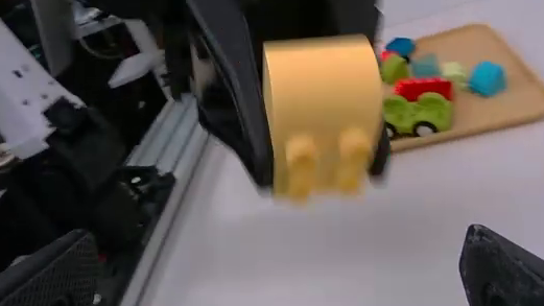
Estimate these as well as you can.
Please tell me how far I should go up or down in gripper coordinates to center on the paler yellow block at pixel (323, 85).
up by 2.6 centimeters
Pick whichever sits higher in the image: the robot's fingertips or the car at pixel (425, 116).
the car at pixel (425, 116)
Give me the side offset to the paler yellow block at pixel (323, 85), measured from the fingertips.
right by 1.3 centimeters
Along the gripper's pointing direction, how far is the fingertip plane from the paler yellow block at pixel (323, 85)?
3.5 centimeters
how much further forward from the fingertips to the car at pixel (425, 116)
35.8 centimeters
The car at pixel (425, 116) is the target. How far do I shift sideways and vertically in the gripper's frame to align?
right by 17.6 centimeters, down by 15.6 centimeters
